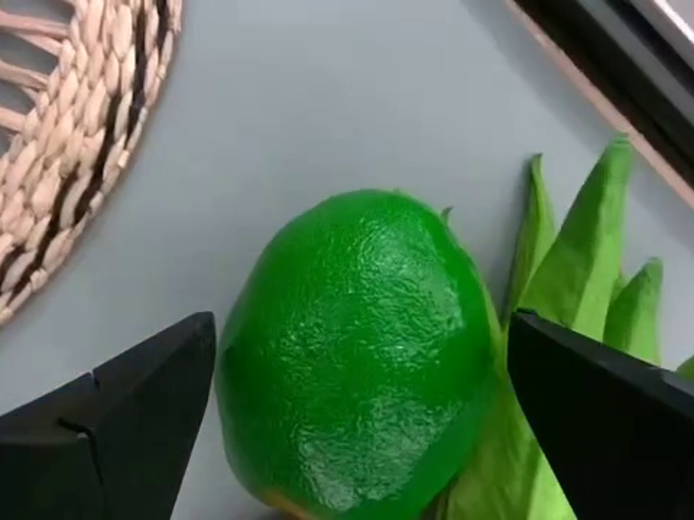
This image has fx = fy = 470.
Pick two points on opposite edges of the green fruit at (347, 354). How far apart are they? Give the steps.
Real span: about 6.5 cm
Edge pixels: (232, 310), (487, 408)
Span in pixels = sqrt((487 - 232)^2 + (408 - 310)^2) = 273 px
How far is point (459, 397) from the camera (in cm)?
10.5
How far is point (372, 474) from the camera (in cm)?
10.1
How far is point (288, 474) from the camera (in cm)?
10.1
